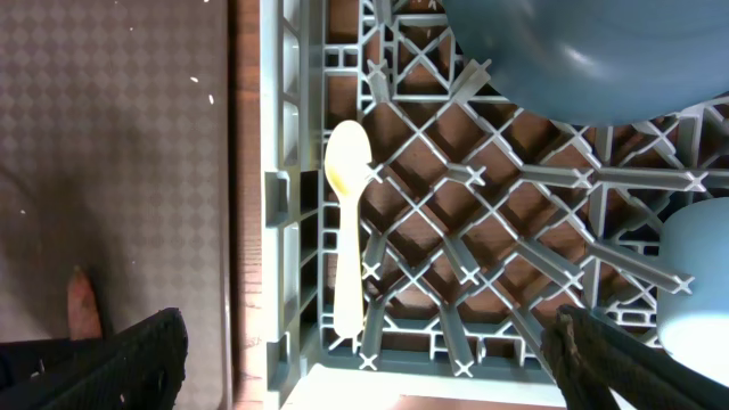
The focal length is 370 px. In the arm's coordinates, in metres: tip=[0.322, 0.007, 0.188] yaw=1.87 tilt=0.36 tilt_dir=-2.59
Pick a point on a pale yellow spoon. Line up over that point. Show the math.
Pale yellow spoon: at (346, 228)
Where the gripper would land: (384, 233)
Error right in the image ≈ -0.027 m
Error up in the image ≈ 0.003 m
Image right, in the arm's axes = (cos(yaw), sin(yaw)) = (cos(1.87), sin(1.87)) = (-0.295, 0.956)
Image up, in the arm's axes = (-sin(yaw), cos(yaw)) = (-0.956, -0.295)
Move = error right * image right + error up * image up = -0.027 * (-0.295, 0.956) + 0.003 * (-0.956, -0.295) = (0.005, -0.027) m
New position = tip + move = (0.322, 0.007) + (0.005, -0.027) = (0.327, -0.020) m
Length of the move = sqrt(0.005^2 + (-0.027)^2) = 0.027 m
Lined up already (within 0.02 m)? 0.027 >= 0.02, so no
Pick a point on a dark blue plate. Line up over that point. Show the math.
Dark blue plate: at (570, 57)
Where the gripper would land: (384, 233)
Error right in the image ≈ 0.091 m
Error up in the image ≈ 0.098 m
Image right, in the arm's axes = (cos(yaw), sin(yaw)) = (cos(1.87), sin(1.87)) = (-0.295, 0.956)
Image up, in the arm's axes = (-sin(yaw), cos(yaw)) = (-0.956, -0.295)
Move = error right * image right + error up * image up = 0.091 * (-0.295, 0.956) + 0.098 * (-0.956, -0.295) = (-0.121, 0.058) m
New position = tip + move = (0.322, 0.007) + (-0.121, 0.058) = (0.201, 0.065) m
Length of the move = sqrt((-0.121)^2 + 0.058^2) = 0.134 m
Lined up already (within 0.02 m)? 0.134 >= 0.02, so no
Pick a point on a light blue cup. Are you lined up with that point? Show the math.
Light blue cup: at (701, 273)
Where the gripper would land: (384, 233)
Error right in the image ≈ 0.165 m
Error up in the image ≈ -0.008 m
Image right, in the arm's axes = (cos(yaw), sin(yaw)) = (cos(1.87), sin(1.87)) = (-0.295, 0.956)
Image up, in the arm's axes = (-sin(yaw), cos(yaw)) = (-0.956, -0.295)
Move = error right * image right + error up * image up = 0.165 * (-0.295, 0.956) + (-0.008) * (-0.956, -0.295) = (-0.041, 0.160) m
New position = tip + move = (0.322, 0.007) + (-0.041, 0.160) = (0.281, 0.167) m
Length of the move = sqrt((-0.041)^2 + 0.160^2) = 0.165 m
Lined up (within 0.02 m)? 0.165 >= 0.02, so no
